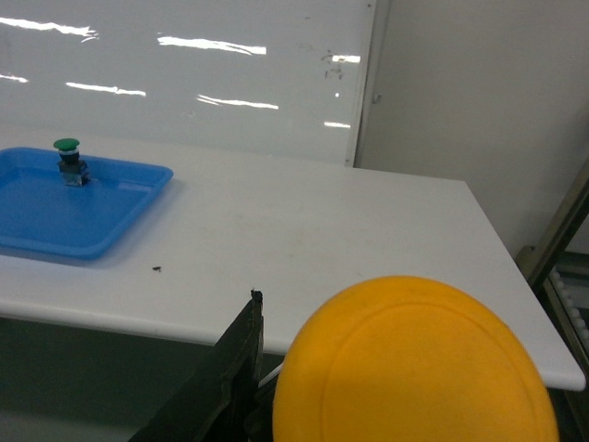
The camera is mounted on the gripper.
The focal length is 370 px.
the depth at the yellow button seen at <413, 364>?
Around 6.4 centimetres
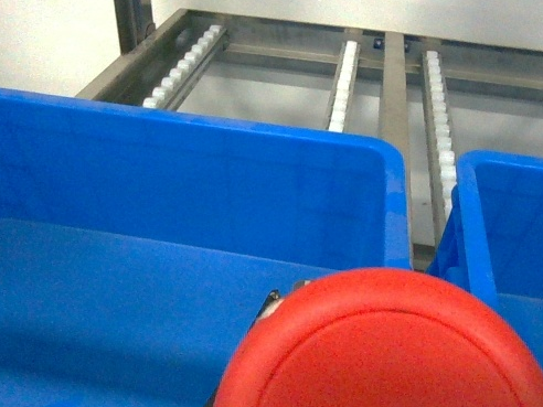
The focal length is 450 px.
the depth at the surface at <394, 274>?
Around 7.8 centimetres
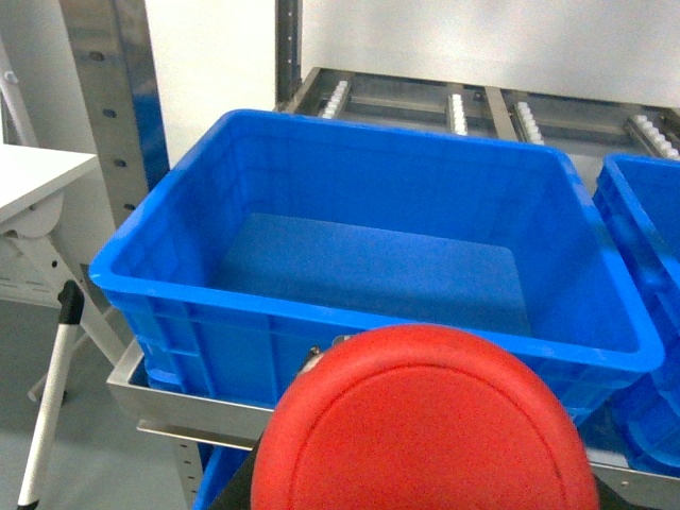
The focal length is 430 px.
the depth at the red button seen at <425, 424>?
Around 7.1 centimetres
